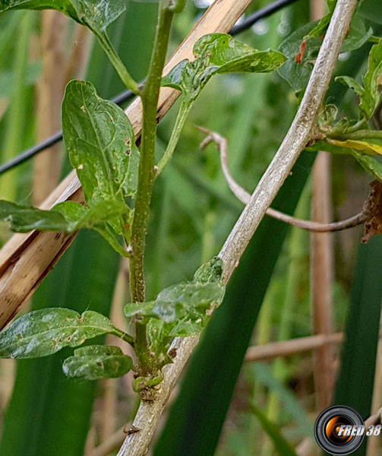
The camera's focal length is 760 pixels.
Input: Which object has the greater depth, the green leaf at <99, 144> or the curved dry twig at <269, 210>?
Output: curved dry twig
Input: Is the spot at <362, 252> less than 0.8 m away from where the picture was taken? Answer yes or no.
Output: Yes
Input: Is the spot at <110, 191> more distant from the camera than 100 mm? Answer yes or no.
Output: Yes
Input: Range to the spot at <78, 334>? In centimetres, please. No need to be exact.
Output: 23
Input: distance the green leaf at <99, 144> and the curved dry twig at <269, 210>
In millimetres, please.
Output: 113
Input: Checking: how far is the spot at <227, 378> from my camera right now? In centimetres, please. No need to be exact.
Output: 36
